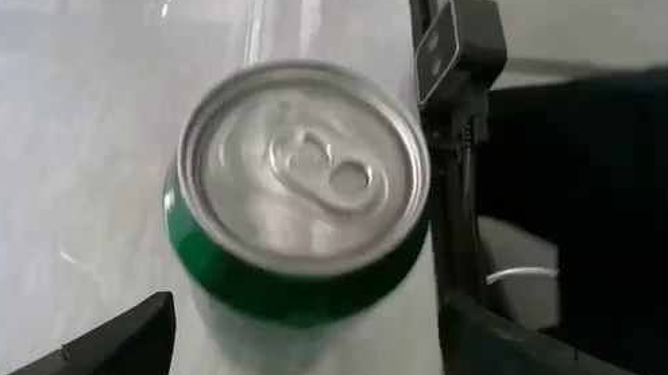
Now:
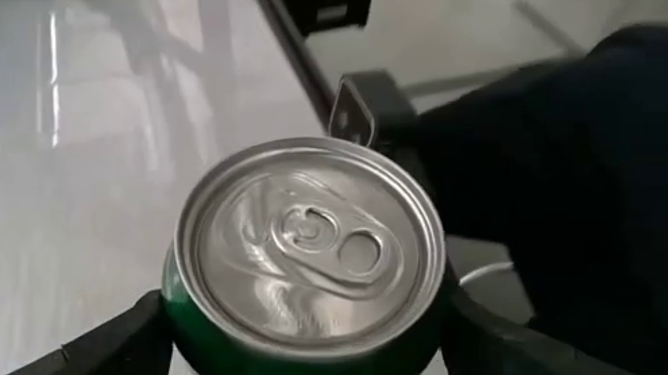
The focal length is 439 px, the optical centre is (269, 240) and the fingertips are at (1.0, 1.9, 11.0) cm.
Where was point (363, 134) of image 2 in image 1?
[445, 60]
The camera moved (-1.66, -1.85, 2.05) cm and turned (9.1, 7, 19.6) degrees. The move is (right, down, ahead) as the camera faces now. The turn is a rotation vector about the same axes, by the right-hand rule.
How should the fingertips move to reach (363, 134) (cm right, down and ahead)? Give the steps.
Match in image 1: (445, 60)
Lens distortion: small
Without the rotation = (445, 60) rotated by (-9.1, -7, -19.6) degrees = (326, 105)
Disparity in x = 326 - 363 = -37 px
Pixels from centre = 326 - 269 = 57 px
Depth = (focal length · move right - pixels from centre · move ahead) / disparity = (439 · (-1.66) - 57 · 2.05) / (-37) = (-728.74 - 116.85) / (-37) = -845.59 / (-37) = 22.9 cm
Right of the camera = (x - centre x) · depth / focal length = (363 - 269) · 22.9 / 439 = 4.9 cm
Down from the camera = (y - centre y) · depth / focal length = (134 - 240) · 22.9 / 439 = -5.5 cm
From the fingertips = (right, down, depth) - fingertips = (4.9, -5.5, 22.9) - (1.0, 1.9, 11.0) = (3.9, -7.4, 11.9) cm
Between the fingers? no
